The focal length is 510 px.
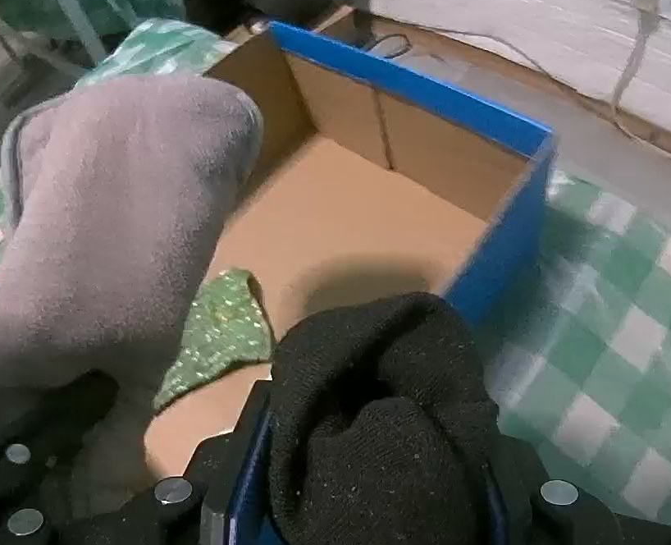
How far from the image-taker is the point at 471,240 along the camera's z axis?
0.339 m

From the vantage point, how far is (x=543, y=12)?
0.746 meters

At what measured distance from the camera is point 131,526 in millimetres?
68

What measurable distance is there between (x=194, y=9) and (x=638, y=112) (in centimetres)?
85.7

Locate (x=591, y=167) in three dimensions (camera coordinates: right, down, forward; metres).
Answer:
(0.441, -0.182, 0.786)

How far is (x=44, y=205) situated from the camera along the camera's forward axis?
0.511 feet

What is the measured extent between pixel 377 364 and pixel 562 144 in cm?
85.8

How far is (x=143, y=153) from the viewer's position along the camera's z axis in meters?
0.172

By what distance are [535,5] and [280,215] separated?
67.2 cm

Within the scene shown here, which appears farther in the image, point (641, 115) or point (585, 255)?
point (641, 115)

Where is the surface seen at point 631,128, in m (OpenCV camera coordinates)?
(0.535, -0.263, 0.784)

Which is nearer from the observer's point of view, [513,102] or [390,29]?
[513,102]

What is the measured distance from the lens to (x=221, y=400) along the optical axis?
32.3cm

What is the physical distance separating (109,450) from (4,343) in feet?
0.171

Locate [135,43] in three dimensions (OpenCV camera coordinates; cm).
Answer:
(-24.4, -27.4, 53.5)

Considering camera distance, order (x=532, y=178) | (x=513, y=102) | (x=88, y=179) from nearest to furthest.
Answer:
(x=88, y=179) → (x=532, y=178) → (x=513, y=102)

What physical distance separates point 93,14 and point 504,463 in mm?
736

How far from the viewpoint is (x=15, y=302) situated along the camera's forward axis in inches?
5.44

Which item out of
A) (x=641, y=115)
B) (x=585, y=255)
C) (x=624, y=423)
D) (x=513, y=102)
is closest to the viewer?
(x=624, y=423)

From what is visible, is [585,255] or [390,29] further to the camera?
[390,29]

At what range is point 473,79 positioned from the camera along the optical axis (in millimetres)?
924

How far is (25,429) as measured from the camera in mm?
128

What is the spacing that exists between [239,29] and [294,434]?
3.355 feet
